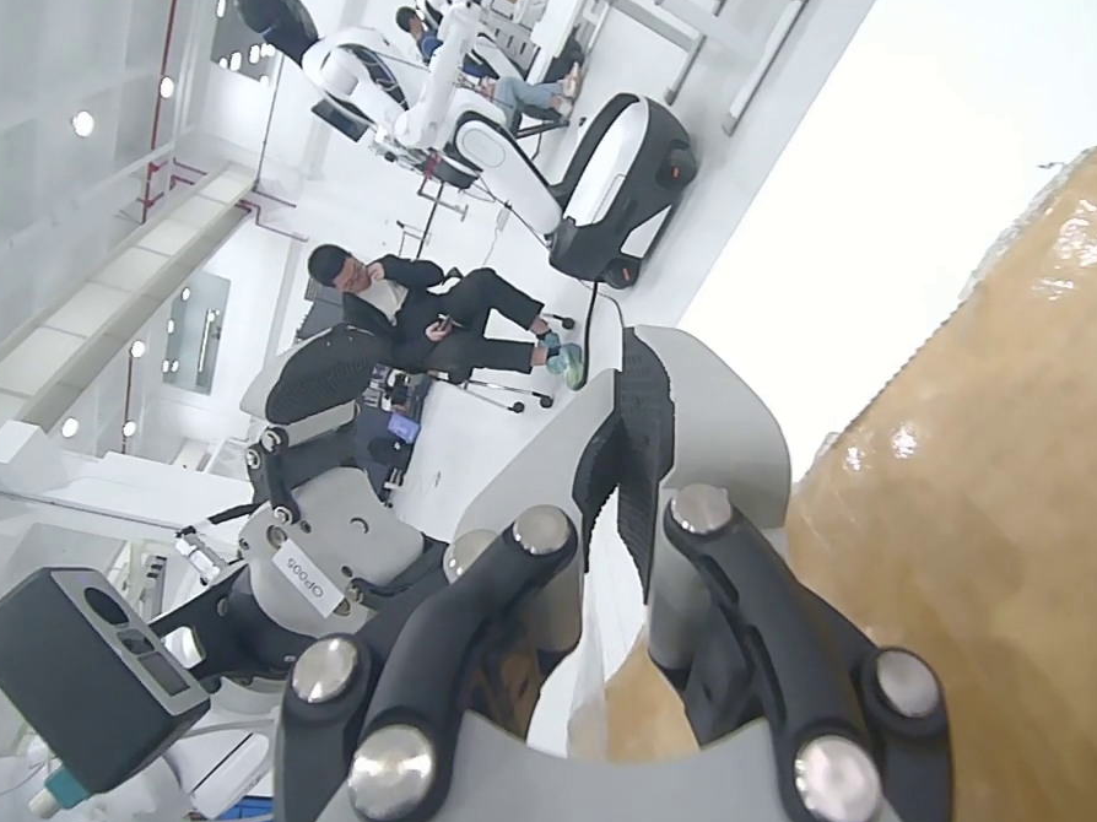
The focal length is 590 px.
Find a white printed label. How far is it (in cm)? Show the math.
Position in the image: (300, 569)
Edges: (279, 548), (335, 608)
Apparent span = √((335 − 279)² + (608 − 548)²) = 82 px
Real span ≈ 3.4 cm
Depth = focal length × real span ÷ apparent span = 590 × 3.4 ÷ 82 = 24.5 cm
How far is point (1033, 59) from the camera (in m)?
0.304
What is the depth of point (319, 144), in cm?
632.7
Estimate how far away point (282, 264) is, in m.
6.505
